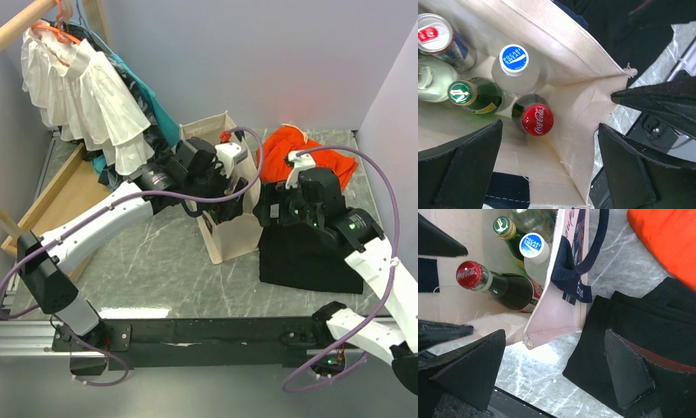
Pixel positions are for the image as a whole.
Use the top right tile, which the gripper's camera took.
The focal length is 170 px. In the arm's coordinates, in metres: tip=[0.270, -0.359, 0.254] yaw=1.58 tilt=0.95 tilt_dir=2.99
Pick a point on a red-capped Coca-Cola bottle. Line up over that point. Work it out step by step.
Red-capped Coca-Cola bottle: at (537, 120)
Spot straight below the gripper: (549, 125)
Offset right in the image: about -0.011 m
Offset up in the image: about 0.005 m
Image right, in the arm's axes = (cos(yaw), sin(yaw)) = (cos(1.58), sin(1.58)) = (-0.009, 1.000)
Image up, in the arm's axes = (-sin(yaw), cos(yaw)) = (-1.000, -0.009)
Move = offset right * image right + offset up * image up = -0.011 * (-0.009, 1.000) + 0.005 * (-1.000, -0.009) = (-0.005, -0.011) m
New position = tip + move = (0.270, -0.359) + (-0.005, -0.011) = (0.265, -0.370) m
Length of the move = sqrt((-0.005)^2 + (-0.011)^2) = 0.012 m
Lined up before moving (within 0.02 m)? 0.012 < 0.02, so yes
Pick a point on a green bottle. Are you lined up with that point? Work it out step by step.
Green bottle: at (461, 92)
Spot straight below the gripper: (549, 125)
Offset right in the image: about -0.087 m
Offset up in the image: about 0.031 m
Image right, in the arm's axes = (cos(yaw), sin(yaw)) = (cos(1.58), sin(1.58)) = (-0.009, 1.000)
Image up, in the arm's axes = (-sin(yaw), cos(yaw)) = (-1.000, -0.009)
Move = offset right * image right + offset up * image up = -0.087 * (-0.009, 1.000) + 0.031 * (-1.000, -0.009) = (-0.030, -0.087) m
New position = tip + move = (0.270, -0.359) + (-0.030, -0.087) = (0.240, -0.446) m
Length of the move = sqrt((-0.030)^2 + (-0.087)^2) = 0.092 m
Lined up (within 0.02 m)? 0.092 >= 0.02, so no
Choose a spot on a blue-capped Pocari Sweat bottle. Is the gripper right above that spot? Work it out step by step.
Blue-capped Pocari Sweat bottle: at (514, 58)
Spot straight below the gripper: (549, 125)
Offset right in the image: about -0.031 m
Offset up in the image: about 0.065 m
Image right, in the arm's axes = (cos(yaw), sin(yaw)) = (cos(1.58), sin(1.58)) = (-0.009, 1.000)
Image up, in the arm's axes = (-sin(yaw), cos(yaw)) = (-1.000, -0.009)
Move = offset right * image right + offset up * image up = -0.031 * (-0.009, 1.000) + 0.065 * (-1.000, -0.009) = (-0.065, -0.032) m
New position = tip + move = (0.270, -0.359) + (-0.065, -0.032) = (0.205, -0.391) m
Length of the move = sqrt((-0.065)^2 + (-0.032)^2) = 0.072 m
Lined up (within 0.02 m)? 0.072 >= 0.02, so no
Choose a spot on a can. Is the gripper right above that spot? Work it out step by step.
Can: at (433, 31)
Spot straight below the gripper: (549, 125)
Offset right in the image: about -0.141 m
Offset up in the image: about 0.118 m
Image right, in the arm's axes = (cos(yaw), sin(yaw)) = (cos(1.58), sin(1.58)) = (-0.009, 1.000)
Image up, in the arm's axes = (-sin(yaw), cos(yaw)) = (-1.000, -0.009)
Move = offset right * image right + offset up * image up = -0.141 * (-0.009, 1.000) + 0.118 * (-1.000, -0.009) = (-0.117, -0.142) m
New position = tip + move = (0.270, -0.359) + (-0.117, -0.142) = (0.153, -0.501) m
Length of the move = sqrt((-0.117)^2 + (-0.142)^2) = 0.184 m
Lined up (within 0.02 m)? 0.184 >= 0.02, so no
